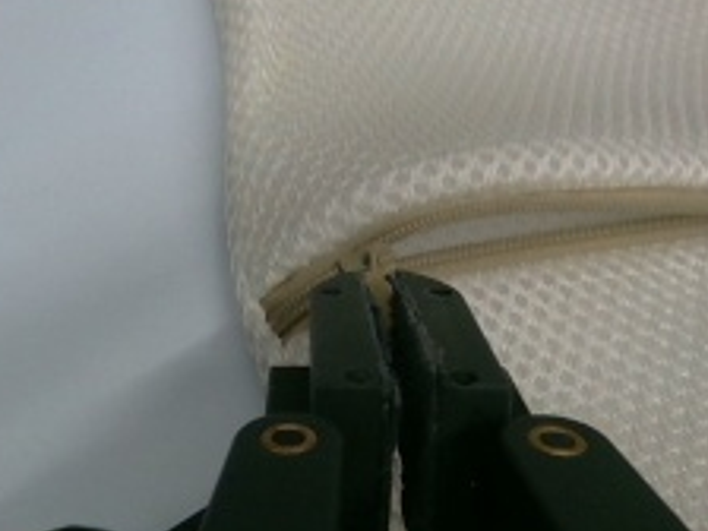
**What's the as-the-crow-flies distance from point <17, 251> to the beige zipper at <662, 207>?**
13.3 cm

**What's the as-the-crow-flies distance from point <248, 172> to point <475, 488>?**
7.7 cm

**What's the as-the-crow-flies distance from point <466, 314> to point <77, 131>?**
10.6 cm

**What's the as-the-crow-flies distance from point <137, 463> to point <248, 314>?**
3.4 cm

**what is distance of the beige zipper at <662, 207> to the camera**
14.3 cm

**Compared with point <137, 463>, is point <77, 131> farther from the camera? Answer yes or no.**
yes

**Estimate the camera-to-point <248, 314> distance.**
12.2 cm

